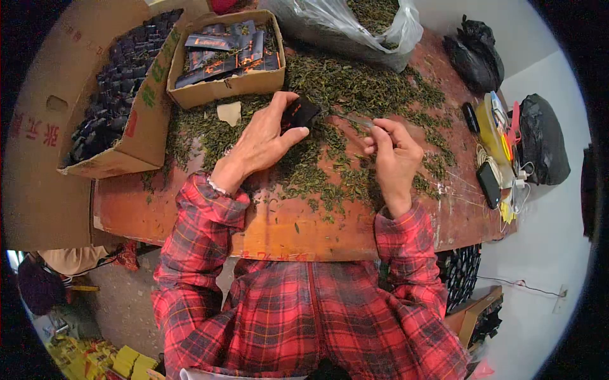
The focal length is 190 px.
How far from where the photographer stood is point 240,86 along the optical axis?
0.970ft

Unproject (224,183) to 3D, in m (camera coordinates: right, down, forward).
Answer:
(-0.102, -0.012, 0.254)

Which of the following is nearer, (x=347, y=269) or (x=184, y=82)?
(x=184, y=82)

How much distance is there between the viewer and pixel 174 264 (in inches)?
9.15

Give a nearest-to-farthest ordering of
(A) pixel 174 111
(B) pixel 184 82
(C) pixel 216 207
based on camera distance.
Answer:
1. (C) pixel 216 207
2. (B) pixel 184 82
3. (A) pixel 174 111

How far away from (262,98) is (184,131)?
16.4 centimetres

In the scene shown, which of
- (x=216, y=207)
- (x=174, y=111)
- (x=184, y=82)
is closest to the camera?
(x=216, y=207)

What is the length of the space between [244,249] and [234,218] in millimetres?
83

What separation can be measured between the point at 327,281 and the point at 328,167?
0.674ft

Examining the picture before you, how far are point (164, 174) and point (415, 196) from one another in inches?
20.43

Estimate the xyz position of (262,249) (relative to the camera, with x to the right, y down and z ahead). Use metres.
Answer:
(-0.064, 0.102, 0.328)

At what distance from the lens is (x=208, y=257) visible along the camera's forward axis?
0.264 meters

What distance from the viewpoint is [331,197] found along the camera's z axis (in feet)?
1.142

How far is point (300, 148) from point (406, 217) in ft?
0.695

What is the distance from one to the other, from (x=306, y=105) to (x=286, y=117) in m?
0.043

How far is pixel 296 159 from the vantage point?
13.23 inches

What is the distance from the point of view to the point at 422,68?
411mm

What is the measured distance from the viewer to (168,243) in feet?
0.811

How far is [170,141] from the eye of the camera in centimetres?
30.5

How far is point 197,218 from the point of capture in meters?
0.245

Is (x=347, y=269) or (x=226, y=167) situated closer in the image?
(x=226, y=167)

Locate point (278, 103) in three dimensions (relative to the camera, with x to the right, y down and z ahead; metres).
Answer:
(-0.031, -0.129, 0.262)
